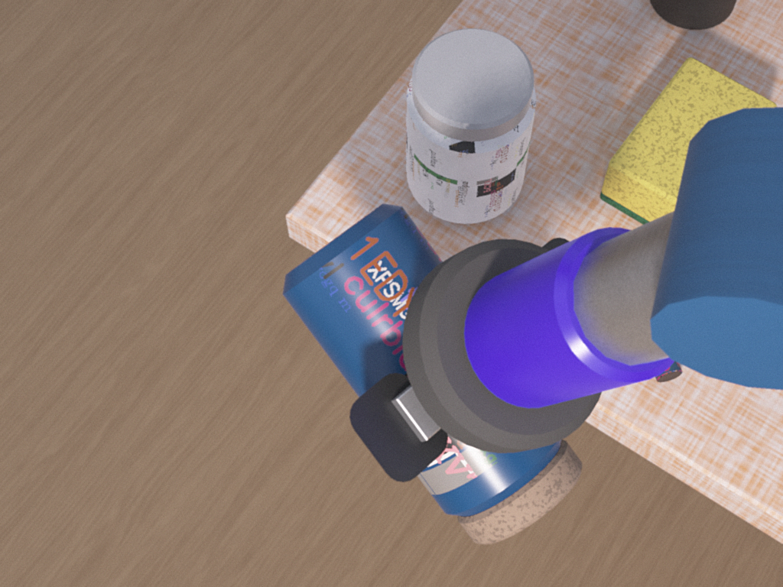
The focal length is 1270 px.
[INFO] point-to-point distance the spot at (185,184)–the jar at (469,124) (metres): 1.17
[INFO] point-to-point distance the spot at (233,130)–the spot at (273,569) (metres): 0.63
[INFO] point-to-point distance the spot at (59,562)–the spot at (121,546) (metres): 0.08
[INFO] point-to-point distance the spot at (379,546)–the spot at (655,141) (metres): 0.94
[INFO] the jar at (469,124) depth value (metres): 0.62
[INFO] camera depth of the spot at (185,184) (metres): 1.75
